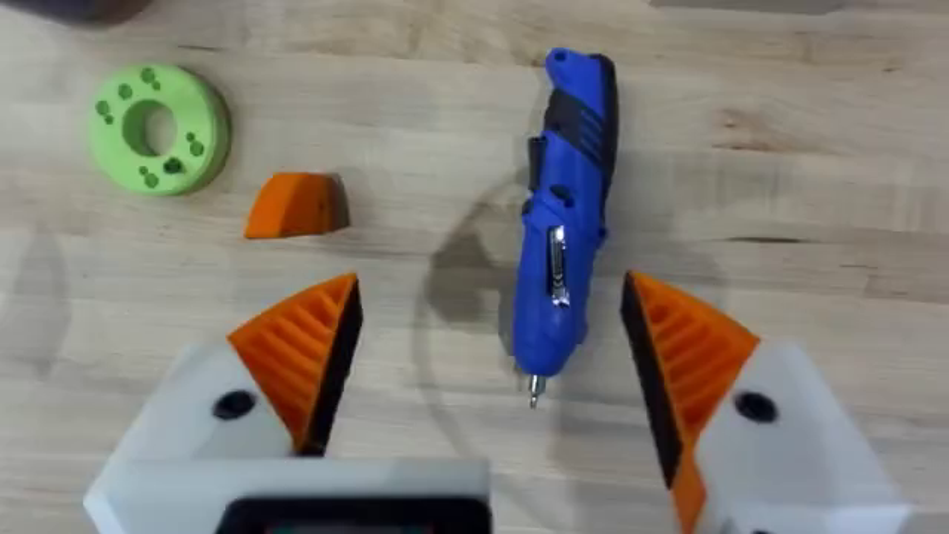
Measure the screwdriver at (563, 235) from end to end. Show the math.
Real span ≈ 19.7 cm
Edge pixels: (550, 377), (581, 54)
Span in the image = √((581 − 550)² + (377 − 54)²) = 324 px
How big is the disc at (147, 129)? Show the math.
Real span ≈ 9.1 cm
Edge pixels: (88, 129), (230, 129)
Span in the image = 230 − 88 = 142 px
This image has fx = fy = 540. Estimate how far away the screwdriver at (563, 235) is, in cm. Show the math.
Distance = focal length × real span ÷ span in the image = 540 × 19.7 ÷ 324 = 32.8 cm
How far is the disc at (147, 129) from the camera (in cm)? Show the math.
Distance = focal length × real span ÷ span in the image = 540 × 9.1 ÷ 142 = 34.6 cm
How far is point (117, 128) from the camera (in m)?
0.359
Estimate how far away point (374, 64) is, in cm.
36.6
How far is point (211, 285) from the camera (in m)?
0.386
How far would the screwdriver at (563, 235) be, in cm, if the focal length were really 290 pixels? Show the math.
Distance = focal length × real span ÷ span in the image = 290 × 19.7 ÷ 324 = 17.6 cm
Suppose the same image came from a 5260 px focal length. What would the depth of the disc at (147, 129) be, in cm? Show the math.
Distance = focal length × real span ÷ span in the image = 5260 × 9.1 ÷ 142 = 337.1 cm
